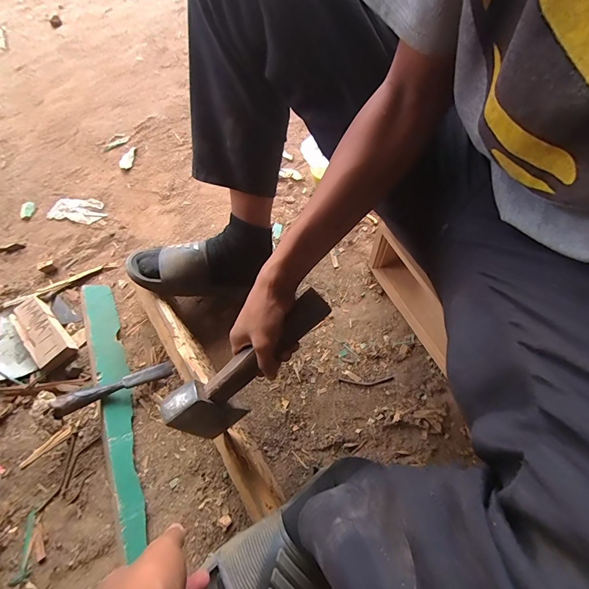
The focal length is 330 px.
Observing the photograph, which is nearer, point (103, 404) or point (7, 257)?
point (103, 404)

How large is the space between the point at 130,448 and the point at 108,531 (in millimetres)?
116

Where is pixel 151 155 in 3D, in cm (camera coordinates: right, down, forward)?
(-34.8, -33.7, 80.3)

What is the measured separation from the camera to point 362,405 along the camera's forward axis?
1.850 ft

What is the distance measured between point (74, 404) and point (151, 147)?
60.9 centimetres

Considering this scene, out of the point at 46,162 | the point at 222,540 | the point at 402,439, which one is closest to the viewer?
the point at 222,540

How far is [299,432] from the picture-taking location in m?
0.549

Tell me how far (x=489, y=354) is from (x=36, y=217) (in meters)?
0.914

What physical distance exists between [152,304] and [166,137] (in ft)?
1.623

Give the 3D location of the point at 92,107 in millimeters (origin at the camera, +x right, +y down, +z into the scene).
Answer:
(-531, -491, 868)

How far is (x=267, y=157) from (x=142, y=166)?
0.453 meters

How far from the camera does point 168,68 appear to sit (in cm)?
92.3

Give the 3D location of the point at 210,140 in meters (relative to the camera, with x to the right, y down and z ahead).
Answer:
(-0.115, -0.212, 0.456)

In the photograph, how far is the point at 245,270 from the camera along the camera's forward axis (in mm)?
605

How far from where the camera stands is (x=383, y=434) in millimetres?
542

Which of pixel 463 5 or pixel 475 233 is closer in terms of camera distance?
pixel 463 5

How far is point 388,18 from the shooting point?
0.883 feet

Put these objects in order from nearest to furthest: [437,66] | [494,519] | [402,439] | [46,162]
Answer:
[494,519], [437,66], [402,439], [46,162]

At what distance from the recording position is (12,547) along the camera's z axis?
0.498 meters

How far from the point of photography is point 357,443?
53.8 centimetres

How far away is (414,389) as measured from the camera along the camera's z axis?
568mm

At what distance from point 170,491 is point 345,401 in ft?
1.023

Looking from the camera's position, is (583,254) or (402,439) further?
(402,439)
